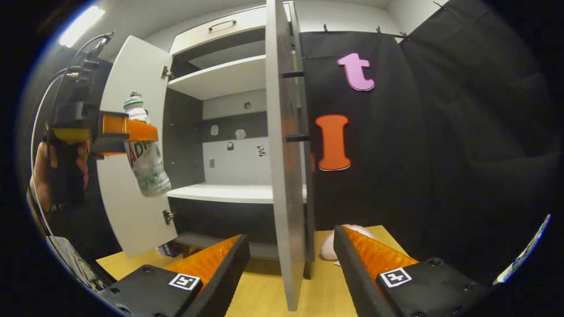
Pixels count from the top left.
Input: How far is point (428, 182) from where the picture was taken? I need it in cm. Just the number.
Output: 78.2
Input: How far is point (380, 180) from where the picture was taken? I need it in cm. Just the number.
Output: 86.9
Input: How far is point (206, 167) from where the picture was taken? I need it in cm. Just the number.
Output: 86.7
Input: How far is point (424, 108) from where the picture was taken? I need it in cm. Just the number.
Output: 76.9
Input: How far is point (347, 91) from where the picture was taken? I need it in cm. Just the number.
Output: 87.8
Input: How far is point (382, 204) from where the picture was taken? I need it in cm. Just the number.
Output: 87.6
